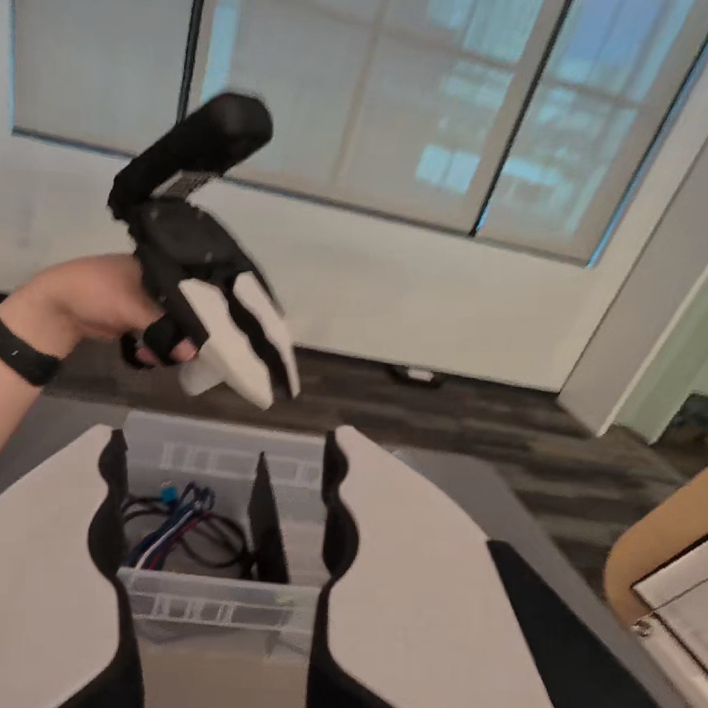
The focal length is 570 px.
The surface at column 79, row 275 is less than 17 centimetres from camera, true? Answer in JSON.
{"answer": false}
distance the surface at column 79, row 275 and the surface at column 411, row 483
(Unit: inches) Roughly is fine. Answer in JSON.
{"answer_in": 13}
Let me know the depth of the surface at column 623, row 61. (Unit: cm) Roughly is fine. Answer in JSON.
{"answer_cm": 321}
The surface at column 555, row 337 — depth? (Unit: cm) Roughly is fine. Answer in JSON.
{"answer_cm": 363}
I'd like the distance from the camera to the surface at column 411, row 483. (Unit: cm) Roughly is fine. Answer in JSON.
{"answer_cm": 11}
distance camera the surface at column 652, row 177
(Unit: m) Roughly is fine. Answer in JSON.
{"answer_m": 3.40}
